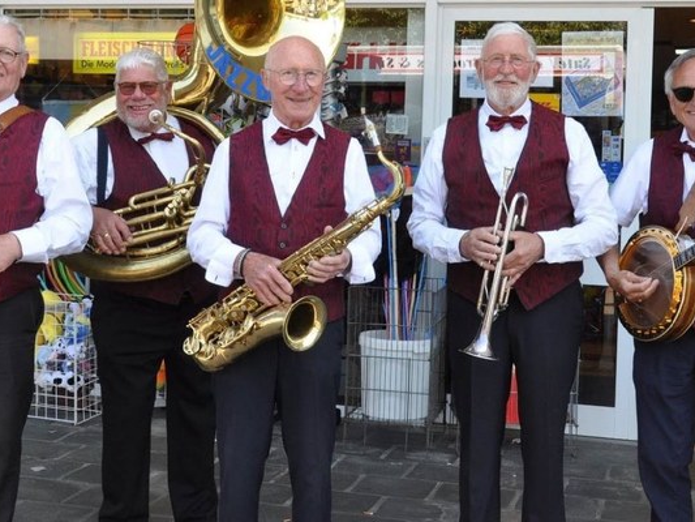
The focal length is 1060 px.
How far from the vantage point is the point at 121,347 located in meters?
3.91

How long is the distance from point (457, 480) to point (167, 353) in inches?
69.5

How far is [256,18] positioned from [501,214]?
1539mm

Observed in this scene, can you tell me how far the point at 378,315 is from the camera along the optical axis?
5860mm

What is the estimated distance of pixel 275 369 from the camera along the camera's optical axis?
3.30 meters

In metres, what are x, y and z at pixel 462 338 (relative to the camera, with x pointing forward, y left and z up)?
(3.54, -0.38, -0.26)

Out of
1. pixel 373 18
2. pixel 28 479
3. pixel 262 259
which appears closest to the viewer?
pixel 262 259

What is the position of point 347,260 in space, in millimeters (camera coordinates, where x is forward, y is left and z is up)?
(3221, 0, 2)

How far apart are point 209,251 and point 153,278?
59 centimetres

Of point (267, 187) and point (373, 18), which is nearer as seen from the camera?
point (267, 187)

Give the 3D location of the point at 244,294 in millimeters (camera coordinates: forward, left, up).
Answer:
(3322, 324, -105)

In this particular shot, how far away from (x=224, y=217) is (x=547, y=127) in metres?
1.10

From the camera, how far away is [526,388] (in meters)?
3.47

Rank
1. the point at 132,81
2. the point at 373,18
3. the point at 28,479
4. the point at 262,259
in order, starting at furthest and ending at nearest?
the point at 373,18 > the point at 28,479 > the point at 132,81 > the point at 262,259

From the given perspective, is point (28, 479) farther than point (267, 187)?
Yes

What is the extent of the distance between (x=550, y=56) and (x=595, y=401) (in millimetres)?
1938

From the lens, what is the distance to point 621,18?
5.76m

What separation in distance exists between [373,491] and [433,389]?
3.08 ft

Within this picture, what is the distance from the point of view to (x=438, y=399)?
5.78 m

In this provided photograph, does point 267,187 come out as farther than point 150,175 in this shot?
No

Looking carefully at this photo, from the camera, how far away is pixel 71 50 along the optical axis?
6.53 m

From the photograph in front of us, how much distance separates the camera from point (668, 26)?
233 inches

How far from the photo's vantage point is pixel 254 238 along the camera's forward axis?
3.29 meters
